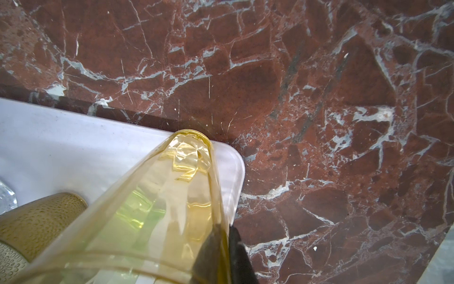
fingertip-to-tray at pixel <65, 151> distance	217 mm
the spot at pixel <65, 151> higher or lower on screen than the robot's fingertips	higher
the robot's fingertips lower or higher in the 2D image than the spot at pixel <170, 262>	higher
